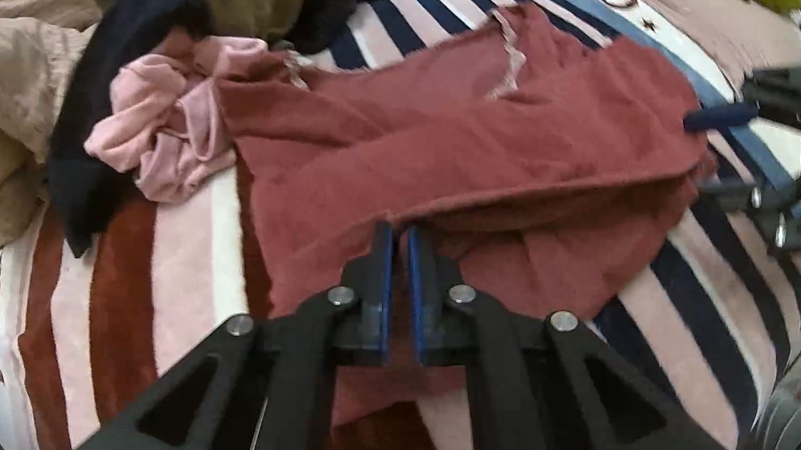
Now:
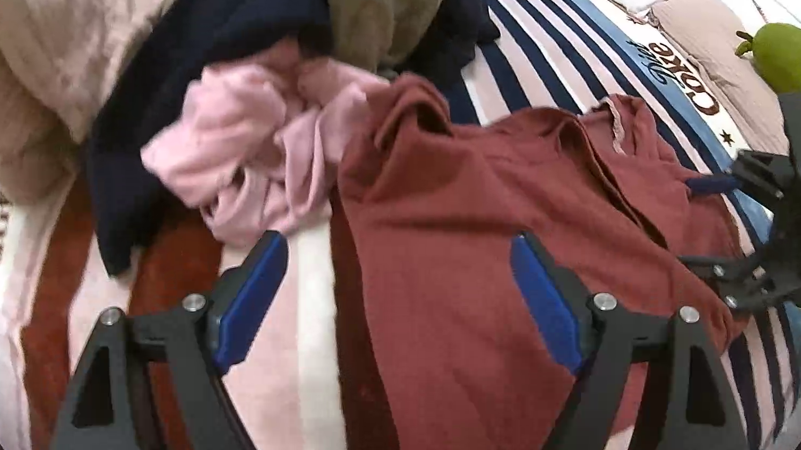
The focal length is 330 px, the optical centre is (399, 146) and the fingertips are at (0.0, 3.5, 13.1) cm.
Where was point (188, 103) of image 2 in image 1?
[112, 97]
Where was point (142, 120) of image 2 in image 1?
[86, 126]
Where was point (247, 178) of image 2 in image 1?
[159, 140]
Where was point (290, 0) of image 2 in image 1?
out of view
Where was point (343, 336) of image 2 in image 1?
[248, 251]
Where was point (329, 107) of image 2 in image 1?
[215, 71]
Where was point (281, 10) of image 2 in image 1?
[166, 8]
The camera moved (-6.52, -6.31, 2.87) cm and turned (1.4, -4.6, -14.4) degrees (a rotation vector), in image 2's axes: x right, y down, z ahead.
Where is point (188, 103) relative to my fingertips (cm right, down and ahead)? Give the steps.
Match in image 1: (112, 97)
Lens distortion: too large to triangulate
Depth ≈ 17.7 cm
Right of the camera ≈ -13.4 cm
Down from the camera ≈ -2.7 cm
Offset = (right, down, depth) − fingertips = (-13.4, -2.7, 17.7) − (0.0, 3.5, 13.1) = (-13.4, -6.2, 4.6) cm
Between the fingers? no
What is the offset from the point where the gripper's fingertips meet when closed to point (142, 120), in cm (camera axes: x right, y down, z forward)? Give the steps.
Match in image 1: (86, 126)
Lens distortion: too large to triangulate
Depth ≈ 18.1 cm
Right of the camera ≈ -18.2 cm
Down from the camera ≈ -1.8 cm
Offset = (right, down, depth) − fingertips = (-18.2, -1.8, 18.1) − (0.0, 3.5, 13.1) = (-18.2, -5.3, 5.0) cm
Between the fingers? no
